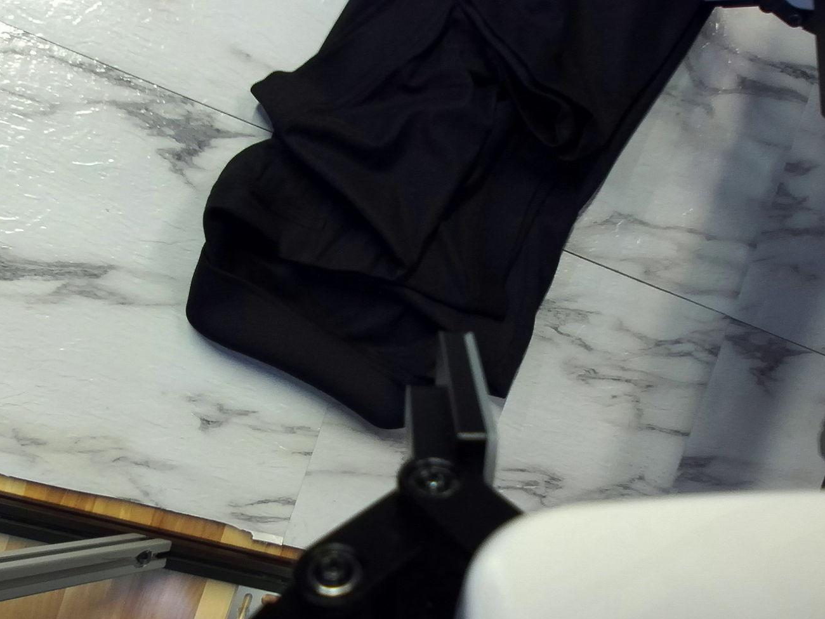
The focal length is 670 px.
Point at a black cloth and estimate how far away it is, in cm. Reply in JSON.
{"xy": [391, 215], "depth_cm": 44.8}
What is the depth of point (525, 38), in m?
0.466
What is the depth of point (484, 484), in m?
0.102
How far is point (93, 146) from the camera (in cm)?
42.6
